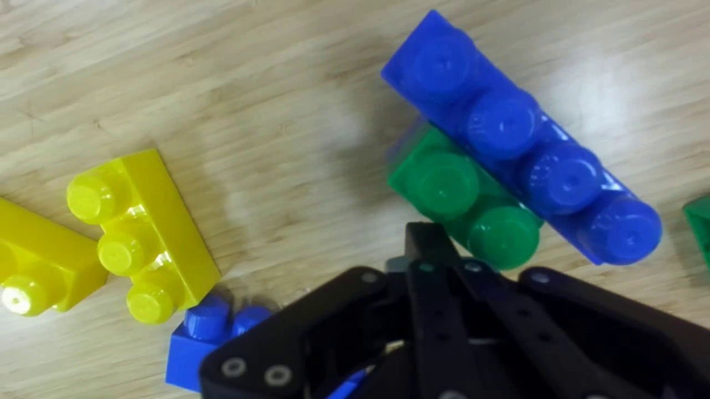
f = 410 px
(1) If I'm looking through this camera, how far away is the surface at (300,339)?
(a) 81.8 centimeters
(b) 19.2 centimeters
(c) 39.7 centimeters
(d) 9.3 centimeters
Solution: d
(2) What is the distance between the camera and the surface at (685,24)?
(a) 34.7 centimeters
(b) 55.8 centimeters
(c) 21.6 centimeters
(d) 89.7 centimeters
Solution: c
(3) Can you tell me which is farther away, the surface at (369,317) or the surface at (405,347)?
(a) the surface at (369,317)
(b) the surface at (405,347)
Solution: a
